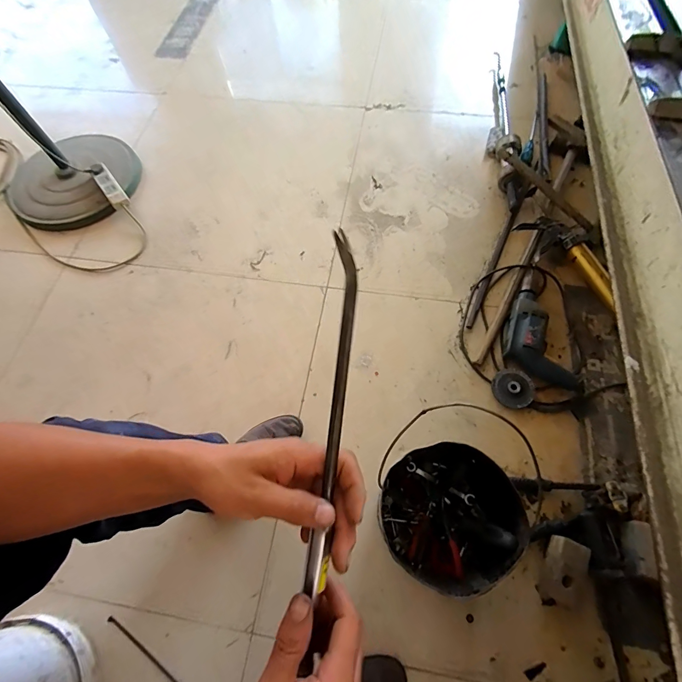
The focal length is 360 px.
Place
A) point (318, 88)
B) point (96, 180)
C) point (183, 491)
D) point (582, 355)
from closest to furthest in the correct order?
point (183, 491) < point (582, 355) < point (96, 180) < point (318, 88)

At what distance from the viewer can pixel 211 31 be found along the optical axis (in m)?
1.66

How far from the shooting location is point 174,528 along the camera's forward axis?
807 millimetres

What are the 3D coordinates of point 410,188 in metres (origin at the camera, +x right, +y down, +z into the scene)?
(0.234, -0.508, 1.198)

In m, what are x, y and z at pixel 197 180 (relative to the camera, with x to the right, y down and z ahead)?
(-0.501, -0.563, 1.268)

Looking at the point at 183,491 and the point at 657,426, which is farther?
the point at 657,426

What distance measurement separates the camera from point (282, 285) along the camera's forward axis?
1060 millimetres

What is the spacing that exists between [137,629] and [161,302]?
768 mm

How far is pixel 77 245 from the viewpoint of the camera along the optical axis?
3.783 feet

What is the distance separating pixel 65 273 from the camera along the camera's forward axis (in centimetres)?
108.0

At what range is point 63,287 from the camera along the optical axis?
106.0 centimetres

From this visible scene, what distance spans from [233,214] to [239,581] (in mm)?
1025

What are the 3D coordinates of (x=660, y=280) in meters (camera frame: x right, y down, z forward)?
(0.435, -0.083, 0.482)

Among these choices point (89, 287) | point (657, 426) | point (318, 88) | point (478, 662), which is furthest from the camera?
point (318, 88)

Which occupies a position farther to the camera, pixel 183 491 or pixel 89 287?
pixel 89 287

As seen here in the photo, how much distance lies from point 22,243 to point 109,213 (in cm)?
29.0

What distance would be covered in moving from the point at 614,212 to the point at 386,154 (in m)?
0.84

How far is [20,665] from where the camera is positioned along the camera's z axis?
58.0 cm

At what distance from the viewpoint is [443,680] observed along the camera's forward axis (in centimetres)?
65.5

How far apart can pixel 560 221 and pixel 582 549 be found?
842mm

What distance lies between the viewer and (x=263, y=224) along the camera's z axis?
115.7cm

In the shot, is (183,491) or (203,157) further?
(203,157)

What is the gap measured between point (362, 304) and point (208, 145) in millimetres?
880
